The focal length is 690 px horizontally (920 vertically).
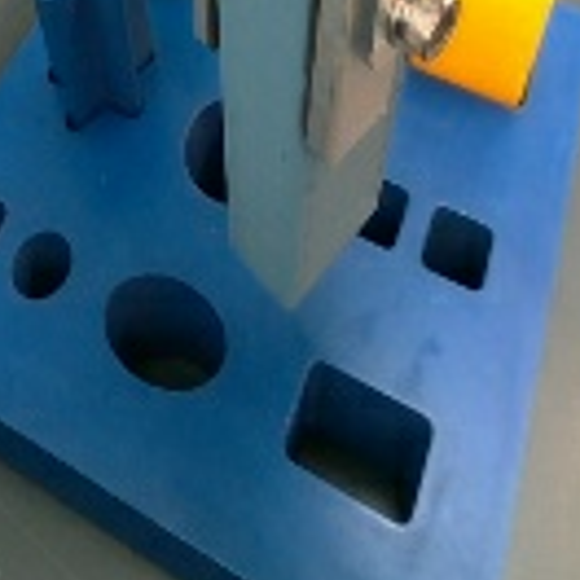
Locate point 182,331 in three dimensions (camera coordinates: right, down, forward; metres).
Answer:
(-0.043, 0.012, 0.272)

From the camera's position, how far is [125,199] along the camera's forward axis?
0.260 metres

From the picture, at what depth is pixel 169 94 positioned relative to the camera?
0.283 meters

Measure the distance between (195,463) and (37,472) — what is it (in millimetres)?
70

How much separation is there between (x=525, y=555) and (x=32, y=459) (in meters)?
0.180

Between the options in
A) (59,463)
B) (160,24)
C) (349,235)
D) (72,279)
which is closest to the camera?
(349,235)

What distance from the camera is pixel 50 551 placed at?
257 mm

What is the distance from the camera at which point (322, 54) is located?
0.436ft

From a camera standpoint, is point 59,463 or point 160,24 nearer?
point 59,463

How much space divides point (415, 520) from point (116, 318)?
0.385 ft

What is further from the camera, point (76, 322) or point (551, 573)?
point (551, 573)

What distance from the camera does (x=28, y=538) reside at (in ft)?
0.850

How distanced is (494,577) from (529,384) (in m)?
0.051

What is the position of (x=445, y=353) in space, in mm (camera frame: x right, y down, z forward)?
(53, 16, 241)

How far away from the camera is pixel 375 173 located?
0.621ft

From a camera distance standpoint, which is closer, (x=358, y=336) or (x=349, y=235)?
(x=349, y=235)

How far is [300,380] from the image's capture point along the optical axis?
0.770 feet

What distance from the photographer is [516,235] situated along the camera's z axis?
0.261 m

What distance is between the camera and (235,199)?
0.190 metres

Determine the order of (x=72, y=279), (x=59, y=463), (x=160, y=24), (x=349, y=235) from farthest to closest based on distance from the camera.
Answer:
(x=160, y=24), (x=72, y=279), (x=59, y=463), (x=349, y=235)

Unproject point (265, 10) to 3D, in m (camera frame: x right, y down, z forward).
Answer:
(-0.005, -0.043, 0.136)

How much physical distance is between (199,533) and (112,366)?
0.053 meters

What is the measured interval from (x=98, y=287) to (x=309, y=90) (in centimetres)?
12.9
